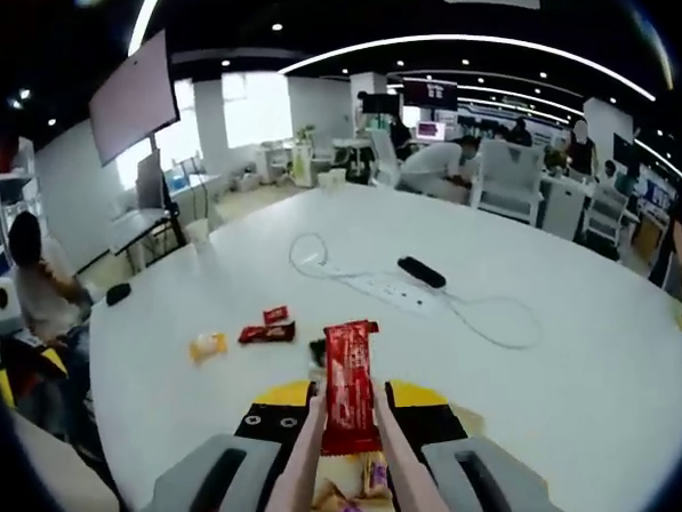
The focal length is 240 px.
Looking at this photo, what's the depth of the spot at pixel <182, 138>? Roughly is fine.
Looks like 350cm.
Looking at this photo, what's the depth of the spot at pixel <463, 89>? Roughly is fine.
Looks like 458cm.
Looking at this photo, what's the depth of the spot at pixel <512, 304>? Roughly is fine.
Looks like 37cm.
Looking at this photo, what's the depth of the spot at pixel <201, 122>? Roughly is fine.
Looks like 367cm.
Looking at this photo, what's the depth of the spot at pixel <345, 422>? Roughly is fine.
Looks like 11cm.
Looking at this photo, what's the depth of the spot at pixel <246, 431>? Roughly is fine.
Looks like 6cm.
